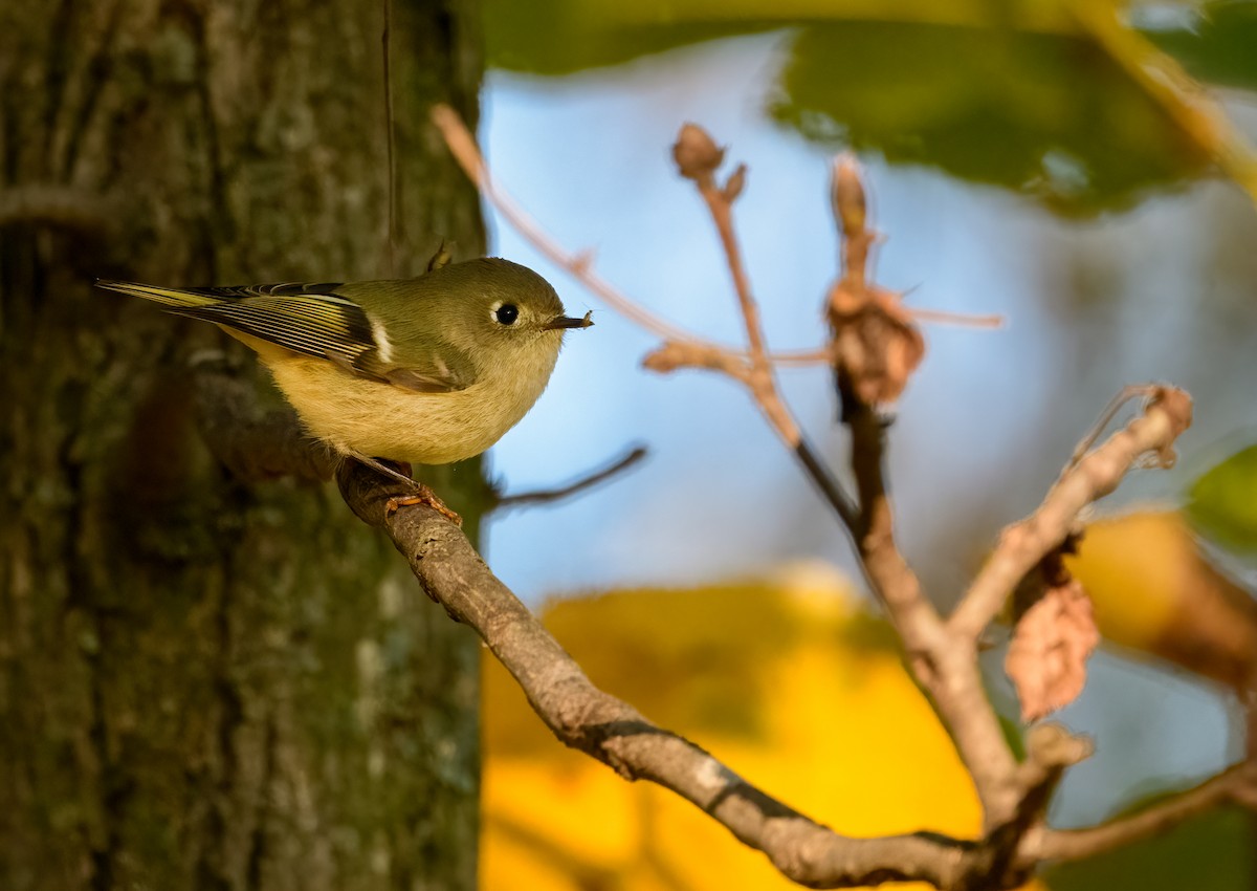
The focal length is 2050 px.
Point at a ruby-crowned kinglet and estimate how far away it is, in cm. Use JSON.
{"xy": [398, 352], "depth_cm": 40.6}
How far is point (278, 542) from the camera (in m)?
0.399
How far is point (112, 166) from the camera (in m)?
0.405
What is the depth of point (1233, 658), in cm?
32.3
